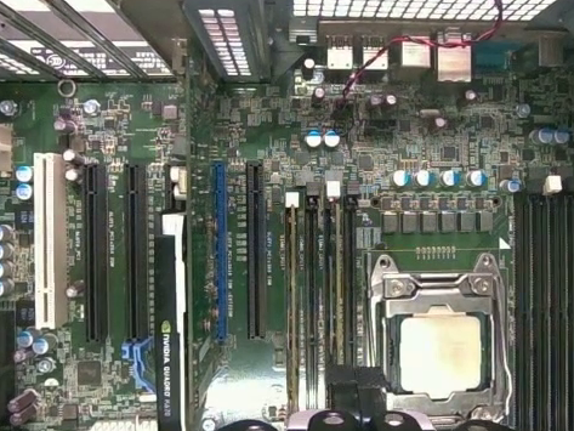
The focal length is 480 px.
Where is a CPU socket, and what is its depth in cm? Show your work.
Location: (441, 347)
Endpoints: (438, 273), (438, 418)
Apparent size = 418 − 273 = 145 px
Physical size ≈ 7.7 cm
Depth = focal length × physical size / apparent size = 480 × 7.7 / 145 = 25.5 cm
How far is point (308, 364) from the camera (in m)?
0.253
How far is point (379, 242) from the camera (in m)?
0.257
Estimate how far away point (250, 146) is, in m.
0.253
